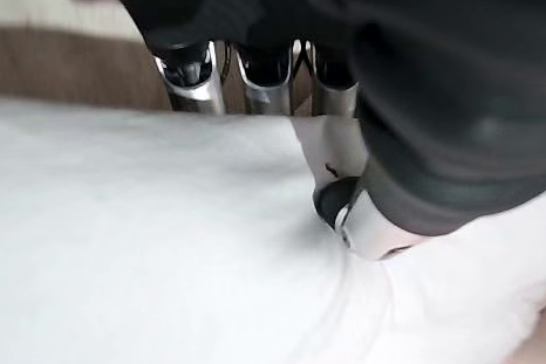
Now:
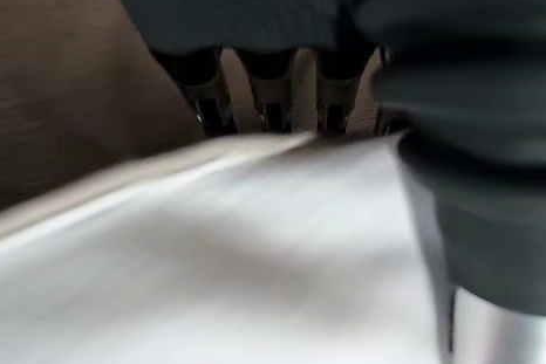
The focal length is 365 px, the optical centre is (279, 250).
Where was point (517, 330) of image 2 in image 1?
moved
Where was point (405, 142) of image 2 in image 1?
on the gripper
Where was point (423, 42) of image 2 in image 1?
on the gripper
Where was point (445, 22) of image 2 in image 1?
on the gripper
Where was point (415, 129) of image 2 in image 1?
on the gripper
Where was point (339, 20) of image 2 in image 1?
on the gripper
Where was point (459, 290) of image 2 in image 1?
on the gripper
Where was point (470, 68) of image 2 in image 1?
on the gripper
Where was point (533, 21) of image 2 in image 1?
on the gripper
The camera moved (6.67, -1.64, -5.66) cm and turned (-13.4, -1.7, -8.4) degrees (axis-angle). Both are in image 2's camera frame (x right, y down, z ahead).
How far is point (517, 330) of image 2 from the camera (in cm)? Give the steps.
In image 1: it moved, so can't triangulate
Depth by eye ≈ 10.3 cm
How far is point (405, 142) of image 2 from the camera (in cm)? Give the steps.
In image 1: it moves with the camera, so can't triangulate
Depth by eye ≈ 10.3 cm
